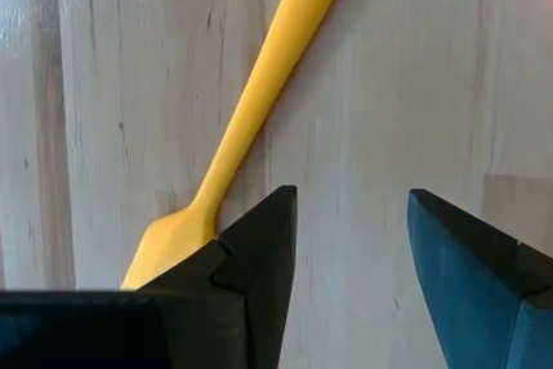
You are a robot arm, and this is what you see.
- In a list sorted by decreasing x-coordinate, would an object exactly at the image centre come before or after the yellow utensil seen at (182, 231)?
= before
- Does the yellow utensil seen at (182, 231) come before or after the image centre in a left-to-right scan?
= before
